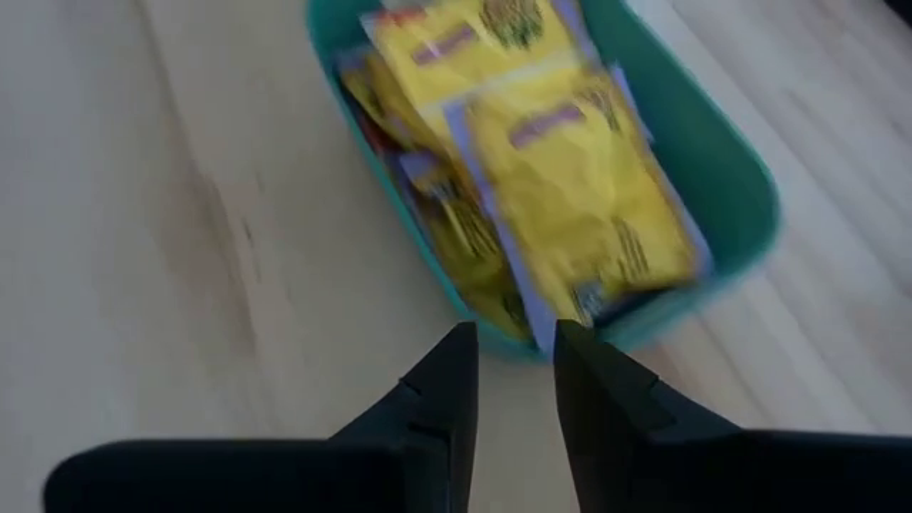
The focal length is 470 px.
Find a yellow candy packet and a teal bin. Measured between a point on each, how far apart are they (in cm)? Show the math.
Yellow candy packet: at (600, 235), depth ≈ 13.7 cm
Teal bin: at (710, 163), depth ≈ 15.4 cm
Difference across the image ≈ 4.9 cm
Depth difference = 15.4 - 13.7 = 1.7 cm
Straight-line distance = √(difference across the image² + depth difference²) = √(4.9² + 1.7²) = 5.2 cm
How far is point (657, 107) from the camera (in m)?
0.164
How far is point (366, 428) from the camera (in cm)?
6.0
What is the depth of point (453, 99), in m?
0.150
